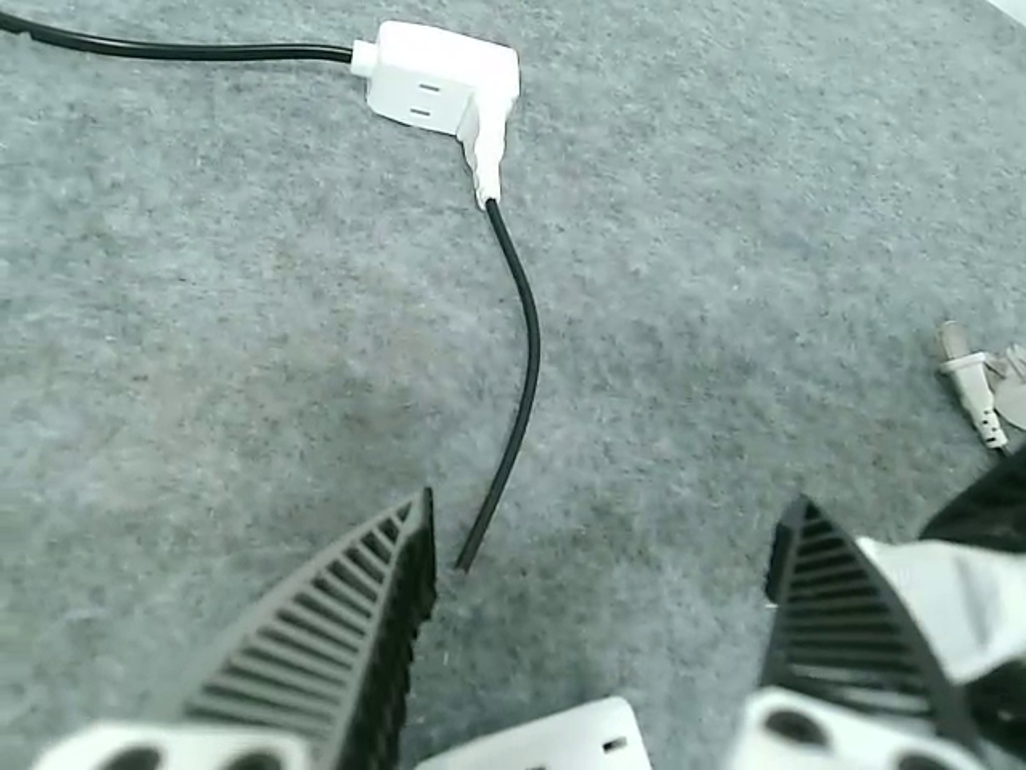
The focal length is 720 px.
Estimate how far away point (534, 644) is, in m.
0.181
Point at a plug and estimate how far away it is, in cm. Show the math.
Pixel: (440, 81)
Edges: (367, 100), (503, 126)
Size in the image = √((503 − 367)² + (126 − 100)²) = 138 px
True size ≈ 4.8 cm
Distance = focal length × true size / size in the image = 720 × 4.8 / 138 = 25.0 cm
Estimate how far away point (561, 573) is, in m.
0.193
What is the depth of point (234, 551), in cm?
16.5
